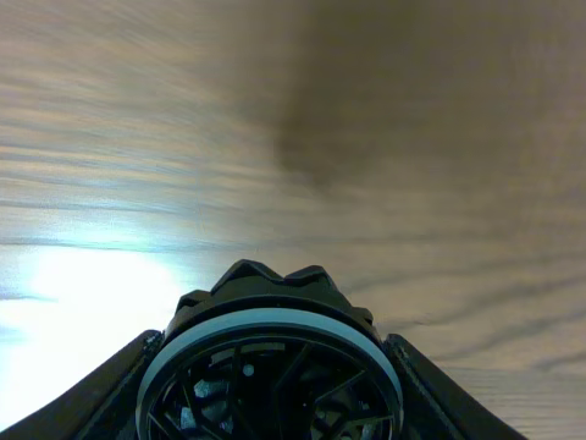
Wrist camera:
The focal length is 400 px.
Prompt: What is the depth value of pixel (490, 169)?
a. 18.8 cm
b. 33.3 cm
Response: a.

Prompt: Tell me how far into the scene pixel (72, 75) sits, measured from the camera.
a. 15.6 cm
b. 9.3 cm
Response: a.

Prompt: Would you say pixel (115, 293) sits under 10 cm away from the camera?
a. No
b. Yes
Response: a.

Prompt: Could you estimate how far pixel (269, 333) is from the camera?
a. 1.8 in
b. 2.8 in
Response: b.

